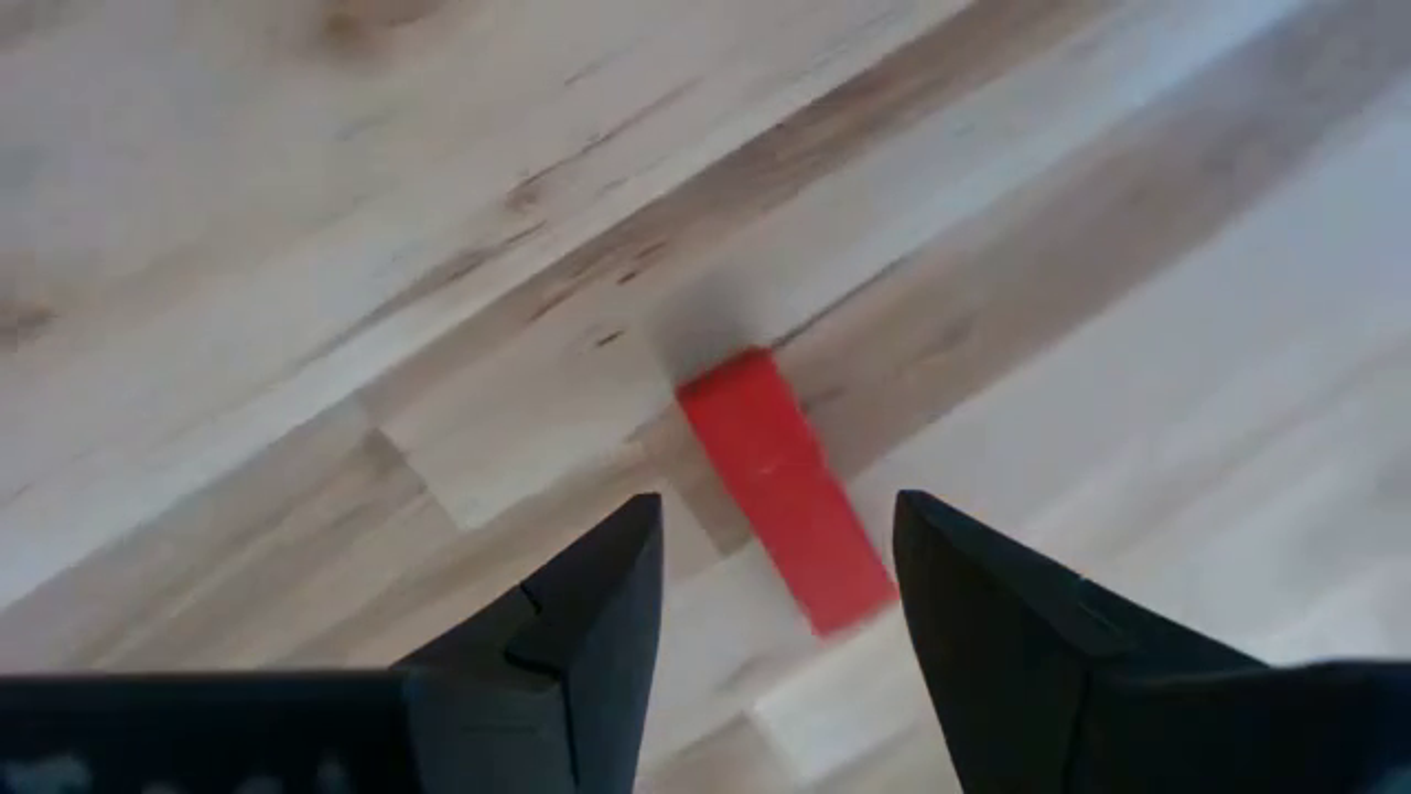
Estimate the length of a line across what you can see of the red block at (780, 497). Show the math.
Actual size ~ 2.2 cm
Opposite edges: (748, 515), (827, 472)
Apparent size = sqrt((827 - 748)**2 + (515 - 472)**2) = 90 px
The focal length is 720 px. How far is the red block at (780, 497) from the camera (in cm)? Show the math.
Depth = focal length * actual size / apparent size = 720 * 2.2 / 90 = 17.6 cm
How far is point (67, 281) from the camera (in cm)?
14.9
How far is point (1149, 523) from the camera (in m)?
0.22
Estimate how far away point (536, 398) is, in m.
0.17
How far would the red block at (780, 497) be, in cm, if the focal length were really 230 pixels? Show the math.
Depth = focal length * actual size / apparent size = 230 * 2.2 / 90 = 5.6 cm
